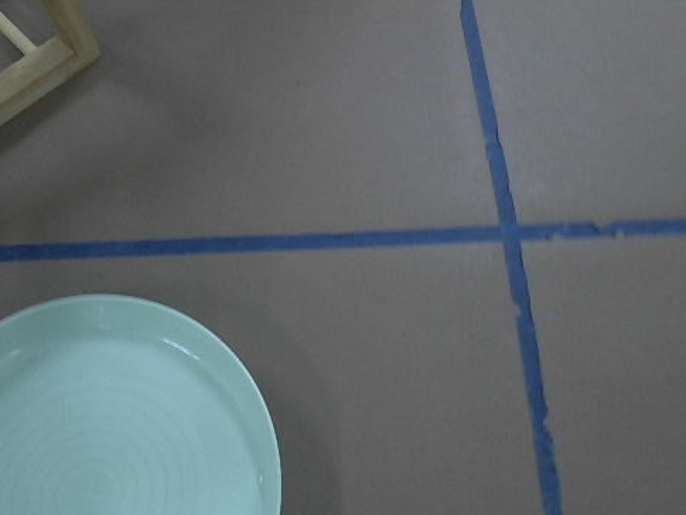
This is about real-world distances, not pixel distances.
Query: Distance between the spot at (x=85, y=142) and the spot at (x=286, y=152) please
Result: 13.0cm.
Query: Distance between the spot at (x=338, y=382) and the spot at (x=105, y=385) please
Result: 13.1cm.
Query: Distance between the spot at (x=243, y=248) and the spot at (x=337, y=483) please
Result: 14.9cm.
